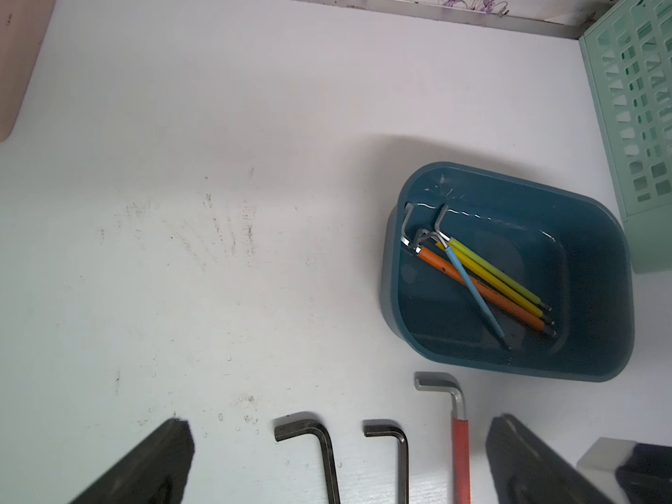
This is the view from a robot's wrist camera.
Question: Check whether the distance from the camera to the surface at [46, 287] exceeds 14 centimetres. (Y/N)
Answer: Y

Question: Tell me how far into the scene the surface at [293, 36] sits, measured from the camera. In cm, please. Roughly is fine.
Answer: 35 centimetres

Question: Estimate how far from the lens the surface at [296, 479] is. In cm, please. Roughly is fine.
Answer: 27 centimetres

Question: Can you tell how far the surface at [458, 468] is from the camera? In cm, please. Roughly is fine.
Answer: 30 centimetres

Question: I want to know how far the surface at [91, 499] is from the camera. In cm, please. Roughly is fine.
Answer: 6 centimetres

